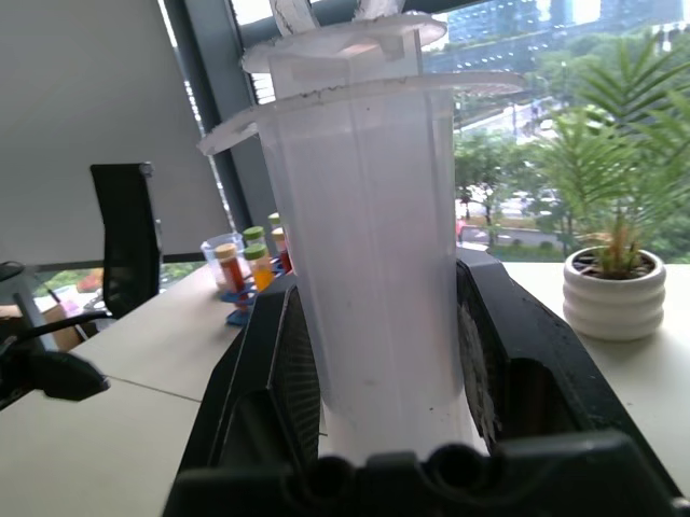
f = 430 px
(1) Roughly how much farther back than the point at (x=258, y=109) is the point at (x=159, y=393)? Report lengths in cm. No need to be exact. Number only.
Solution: 41
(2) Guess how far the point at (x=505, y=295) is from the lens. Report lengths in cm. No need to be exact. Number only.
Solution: 7
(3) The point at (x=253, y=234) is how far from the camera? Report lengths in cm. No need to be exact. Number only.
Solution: 69
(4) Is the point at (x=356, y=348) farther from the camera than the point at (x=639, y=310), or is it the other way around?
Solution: point at (x=639, y=310)
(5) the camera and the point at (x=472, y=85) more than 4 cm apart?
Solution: yes
